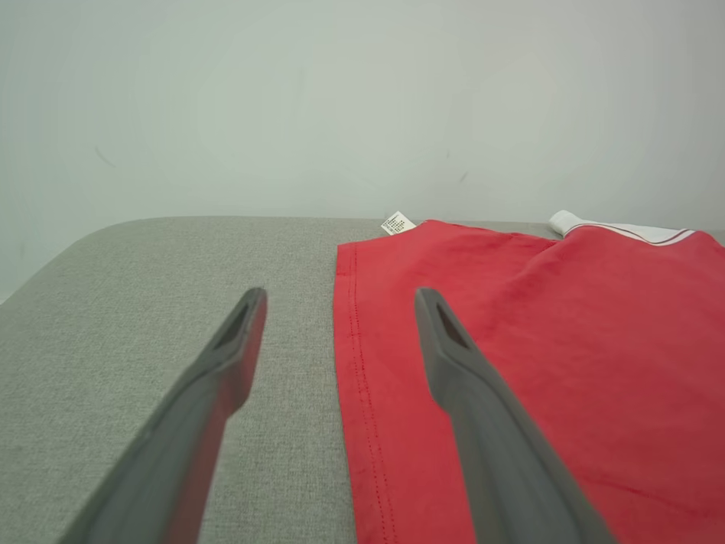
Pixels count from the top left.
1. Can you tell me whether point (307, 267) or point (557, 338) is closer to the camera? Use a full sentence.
In the comparison between point (307, 267) and point (557, 338), the closer to the camera is point (557, 338).
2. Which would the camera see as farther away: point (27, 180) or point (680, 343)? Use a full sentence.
Of point (27, 180) and point (680, 343), the one farther from the camera is point (27, 180).
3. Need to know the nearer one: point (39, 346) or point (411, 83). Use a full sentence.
Point (39, 346) and point (411, 83) differ in depth, and the closer of them is point (39, 346).
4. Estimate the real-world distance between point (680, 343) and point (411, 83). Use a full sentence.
The actual distance between point (680, 343) and point (411, 83) is close to 17.3 inches.
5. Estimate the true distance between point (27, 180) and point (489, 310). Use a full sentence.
The estimated distance from point (489, 310) to point (27, 180) is 27.9 inches.
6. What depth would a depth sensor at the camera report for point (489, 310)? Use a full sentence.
The camera sees point (489, 310) at a depth of 10.7 inches.
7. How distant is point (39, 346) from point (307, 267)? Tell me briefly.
Straight-line distance, point (307, 267) to point (39, 346): 8.1 inches.
